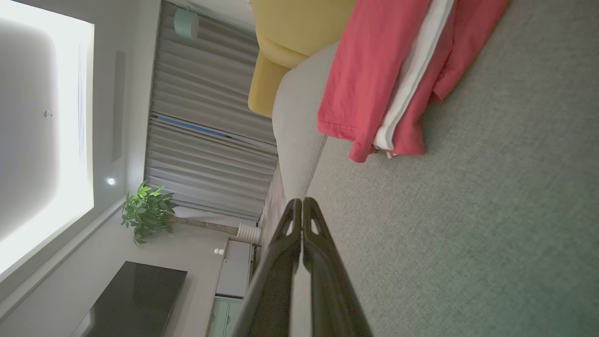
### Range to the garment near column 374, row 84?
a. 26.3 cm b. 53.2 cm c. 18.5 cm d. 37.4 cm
c

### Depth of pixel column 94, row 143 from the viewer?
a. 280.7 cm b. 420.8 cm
a

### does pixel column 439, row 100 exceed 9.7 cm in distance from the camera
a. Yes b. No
a

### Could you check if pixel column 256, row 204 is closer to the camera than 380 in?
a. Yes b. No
a

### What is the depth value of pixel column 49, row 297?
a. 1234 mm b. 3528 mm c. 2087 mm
c

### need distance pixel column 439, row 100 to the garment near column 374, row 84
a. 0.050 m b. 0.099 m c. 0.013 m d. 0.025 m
a

